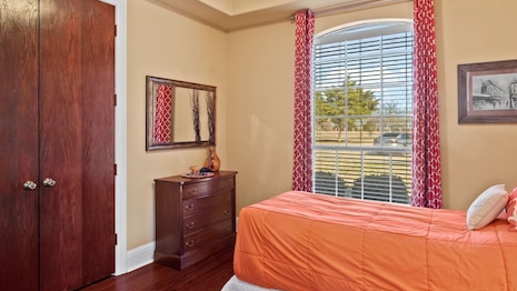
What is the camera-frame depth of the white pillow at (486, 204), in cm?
191.9
